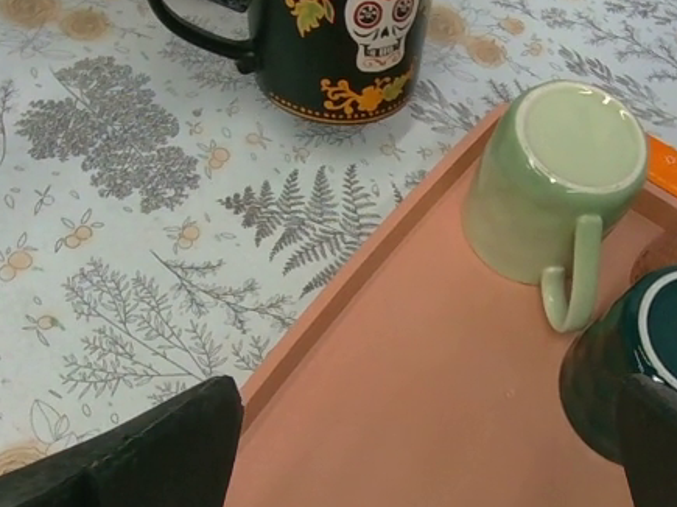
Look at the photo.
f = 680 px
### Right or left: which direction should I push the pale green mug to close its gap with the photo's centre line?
left

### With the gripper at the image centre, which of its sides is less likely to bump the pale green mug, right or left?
left

